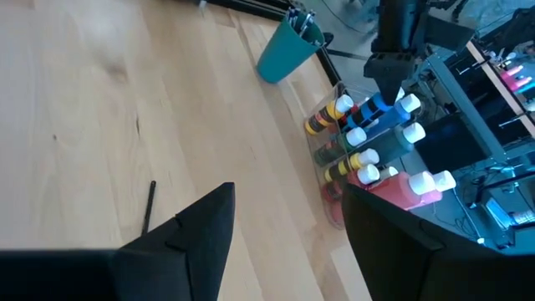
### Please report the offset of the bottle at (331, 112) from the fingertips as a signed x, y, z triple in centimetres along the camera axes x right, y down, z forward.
(10.8, -8.4, 38.3)

